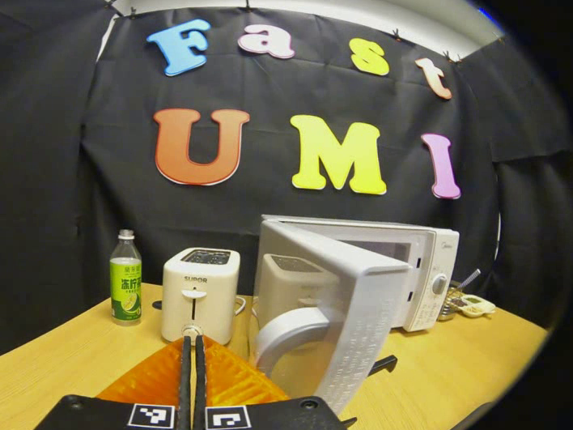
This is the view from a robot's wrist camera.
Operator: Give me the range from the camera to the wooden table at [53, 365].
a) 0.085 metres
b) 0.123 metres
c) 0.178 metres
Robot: c)
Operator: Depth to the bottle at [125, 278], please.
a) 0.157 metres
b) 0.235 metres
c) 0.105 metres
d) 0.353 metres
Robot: d)
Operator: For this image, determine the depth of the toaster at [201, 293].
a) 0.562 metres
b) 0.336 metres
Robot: b)
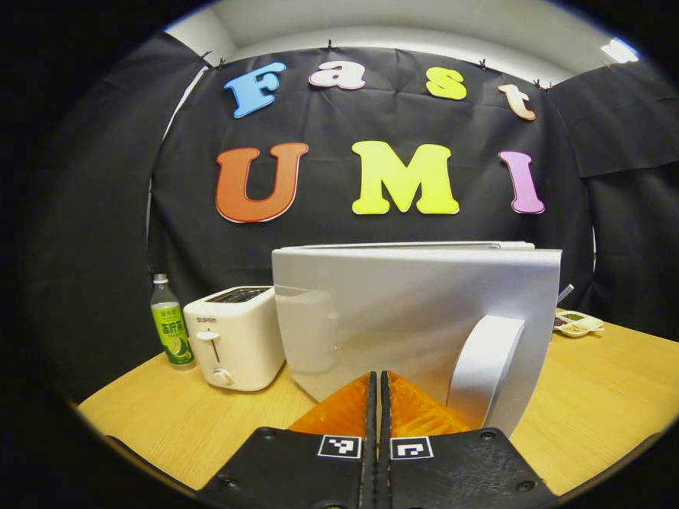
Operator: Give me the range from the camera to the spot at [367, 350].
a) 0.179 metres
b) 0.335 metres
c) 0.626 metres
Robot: a)
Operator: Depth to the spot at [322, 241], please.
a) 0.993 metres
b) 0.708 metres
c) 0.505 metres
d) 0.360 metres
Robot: b)
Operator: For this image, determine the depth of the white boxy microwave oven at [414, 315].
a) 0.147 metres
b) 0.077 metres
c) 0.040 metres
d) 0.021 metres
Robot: a)
